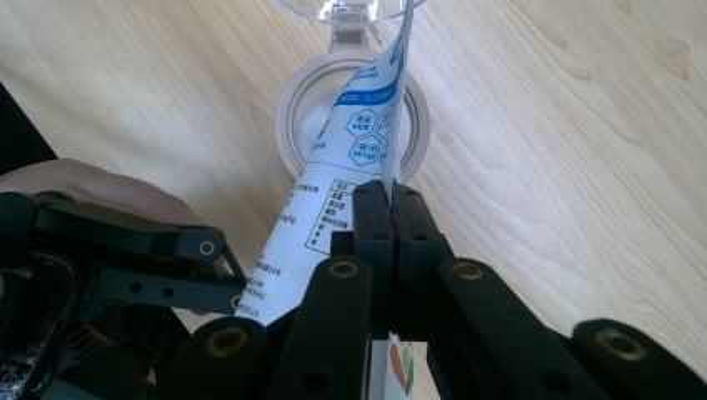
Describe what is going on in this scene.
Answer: A black gripper is holding the edge of a white and blue printed packet over a round, pale container on a light wooden surface. A clear, see-through part is attached to the container at the top of the view. Another black mechanical part and what may be a hand are visible at the left.
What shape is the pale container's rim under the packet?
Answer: Round
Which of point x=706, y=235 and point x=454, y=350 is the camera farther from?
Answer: point x=706, y=235
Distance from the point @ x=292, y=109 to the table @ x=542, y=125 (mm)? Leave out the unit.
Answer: 202
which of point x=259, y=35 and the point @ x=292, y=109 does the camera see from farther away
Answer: point x=259, y=35
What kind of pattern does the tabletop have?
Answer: Wood grain
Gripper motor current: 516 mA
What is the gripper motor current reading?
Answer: 516 mA
